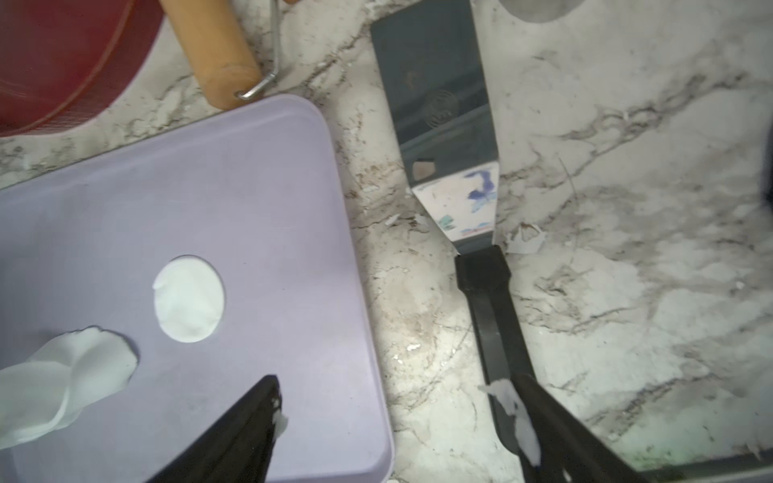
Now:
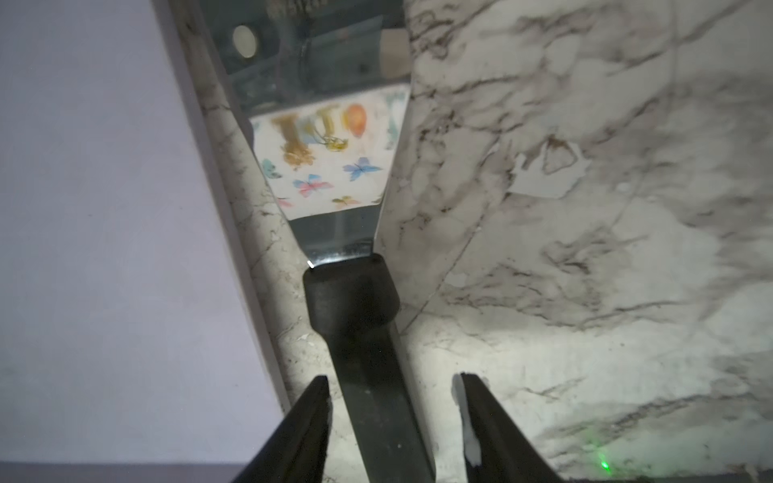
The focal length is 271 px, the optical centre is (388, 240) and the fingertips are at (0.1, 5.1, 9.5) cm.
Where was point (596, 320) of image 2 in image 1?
[581, 326]
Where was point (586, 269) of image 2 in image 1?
[563, 292]
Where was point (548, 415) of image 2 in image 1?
[572, 407]
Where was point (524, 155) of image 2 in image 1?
[510, 233]
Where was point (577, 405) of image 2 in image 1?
[591, 396]
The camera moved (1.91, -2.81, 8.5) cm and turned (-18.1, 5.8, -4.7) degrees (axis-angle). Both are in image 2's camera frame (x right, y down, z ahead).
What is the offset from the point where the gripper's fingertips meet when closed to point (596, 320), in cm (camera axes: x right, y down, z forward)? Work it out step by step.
Same point in image 1: (581, 326)
Lens distortion: small
Without the rotation = (581, 326) rotated by (18.1, -5.8, 4.7) degrees = (530, 248)
Parallax in y = 248 − 320 = -72 px
Pixels from centre = 248 − 240 = 8 px
Depth = (focal length × move down − pixels from centre × move ahead) ÷ parallax = (271 × (-2.81) − 8 × 8.5) ÷ (-72) = (-761.51 − 68) ÷ (-72) = -829.51 ÷ (-72) = 11.5 cm
Right of the camera ≈ 8.8 cm
Down from the camera ≈ 3.2 cm
Offset = (right, down, depth) − fingertips = (8.8, 3.2, 11.5) − (0.1, 5.1, 9.5) = (8.7, -1.9, 2.0) cm
Is that point where the fingertips would close? no
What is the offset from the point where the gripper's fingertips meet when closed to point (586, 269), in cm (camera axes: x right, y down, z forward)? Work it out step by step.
Same point in image 1: (563, 292)
Lens distortion: small
Without the rotation = (563, 292) rotated by (18.1, -5.8, 4.7) degrees = (523, 217)
Parallax in x = 523 − 586 = -63 px
Pixels from centre = 523 − 388 = 135 px
Depth = (focal length × move right − pixels from centre × move ahead) ÷ parallax = (271 × 1.91 − 135 × 8.5) ÷ (-63) = (517.61 − 1147.5) ÷ (-63) = -629.89 ÷ (-63) = 10.0 cm
Right of the camera = (x − centre x) × depth ÷ focal length = (586 − 388) × 10.0 ÷ 271 = 7.3 cm
Down from the camera = (y − centre y) × depth ÷ focal length = (269 − 240) × 10.0 ÷ 271 = 1.1 cm
Offset = (right, down, depth) − fingertips = (7.3, 1.1, 10.0) − (0.1, 5.1, 9.5) = (7.2, -4.0, 0.5) cm
Is that point where the fingertips would close? no
